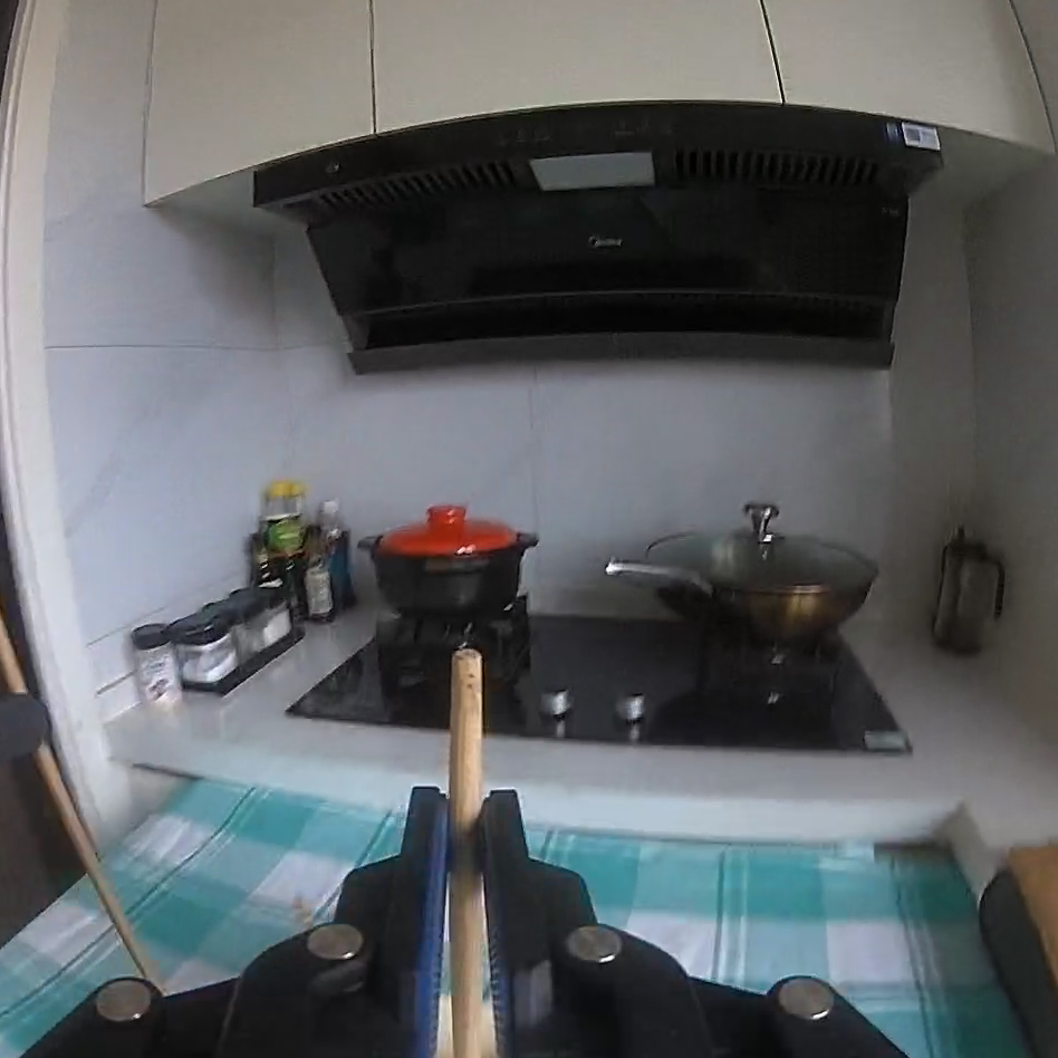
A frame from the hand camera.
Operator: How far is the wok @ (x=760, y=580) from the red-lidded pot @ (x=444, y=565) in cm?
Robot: 39.5 centimetres
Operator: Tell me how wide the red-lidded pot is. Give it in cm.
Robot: 20.1 centimetres
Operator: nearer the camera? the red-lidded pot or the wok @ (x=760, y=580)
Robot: the wok
